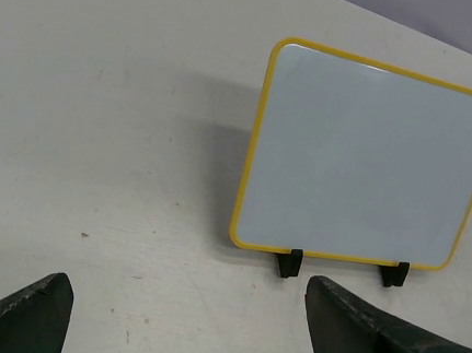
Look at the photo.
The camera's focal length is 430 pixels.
### how far left-right is the whiteboard at x=369, y=155 relative to the hand
I need it in cm.
18.1 cm right

### How far must you still advance to be level with the whiteboard at x=369, y=155 in cm?
~27.4 cm

